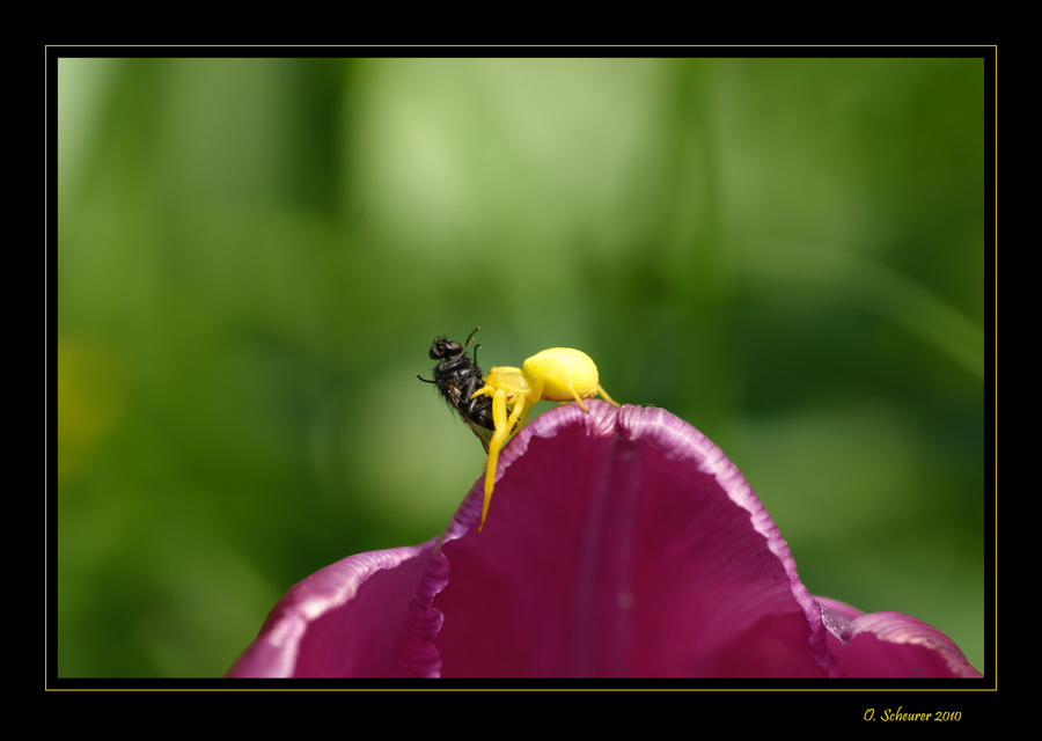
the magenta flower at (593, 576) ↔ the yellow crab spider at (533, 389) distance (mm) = 15
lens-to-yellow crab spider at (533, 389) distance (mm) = 87
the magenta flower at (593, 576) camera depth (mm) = 79
